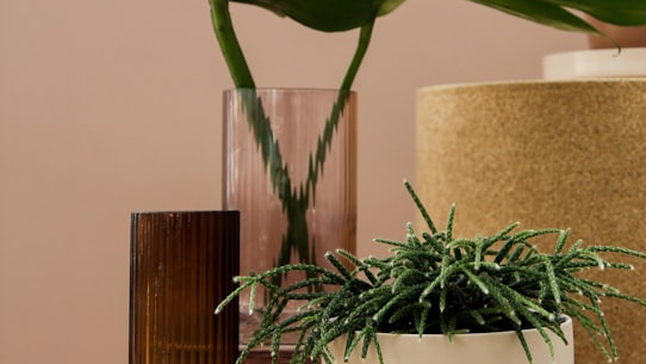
Question: What's the depth to the vase rim at (290, 90) in feet? A rough figure will do.
Answer: Close to 5 ft.

Question: What's the depth to the rhipsalis plant at (439, 295) in feet? A rough figure will do.
Answer: Close to 4 ft.

Question: What's the depth to the spot at (489, 189) in feet? A rough figure will do.
Answer: Close to 5 ft.

Question: What's the depth to the spot at (284, 173) in feet? A rough figure will do.
Answer: Close to 5 ft.

Question: What's the depth to the spot at (638, 80) in feet? A rough figure will do.
Answer: Close to 5 ft.

